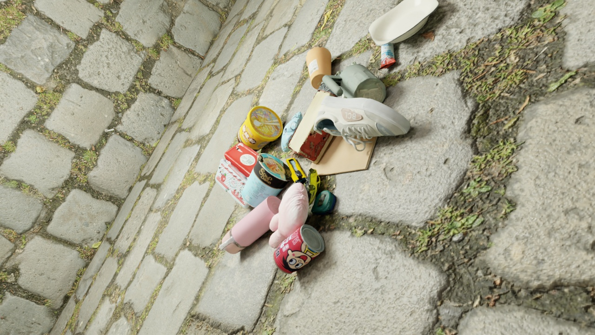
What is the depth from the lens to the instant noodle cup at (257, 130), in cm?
134.3
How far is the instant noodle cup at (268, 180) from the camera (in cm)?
112.6
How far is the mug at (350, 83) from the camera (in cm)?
98.7
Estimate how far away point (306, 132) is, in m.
1.01
